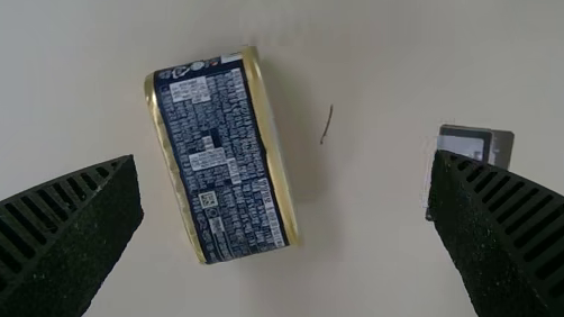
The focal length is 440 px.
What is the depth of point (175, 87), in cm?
18.7
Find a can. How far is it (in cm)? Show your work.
Position in the image: (224, 166)
Endpoints: (197, 61), (248, 256)
Span in the image = √((248 − 197)² + (256 − 61)²) = 202 px
Real span ≈ 9.1 cm
Depth = focal length × real span ÷ span in the image = 440 × 9.1 ÷ 202 = 19.8 cm
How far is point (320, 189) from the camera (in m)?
0.258
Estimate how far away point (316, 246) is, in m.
0.265
